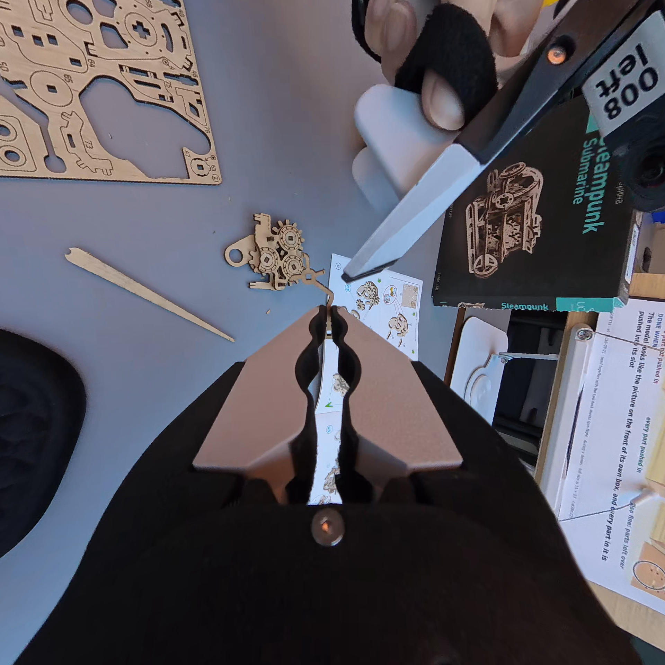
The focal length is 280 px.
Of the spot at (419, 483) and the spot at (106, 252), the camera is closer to the spot at (419, 483).
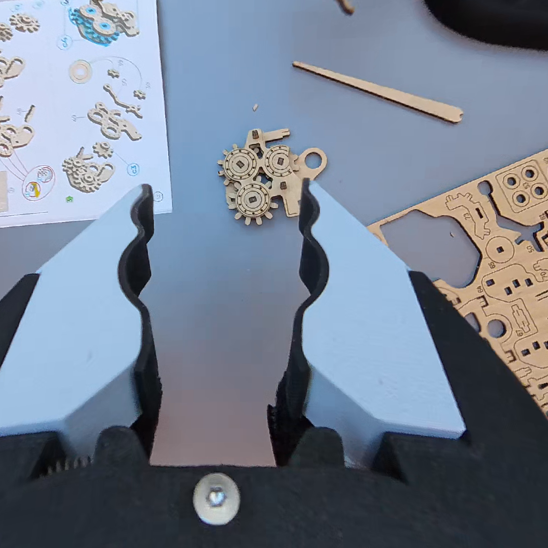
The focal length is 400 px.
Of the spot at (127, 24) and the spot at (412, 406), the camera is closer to the spot at (412, 406).
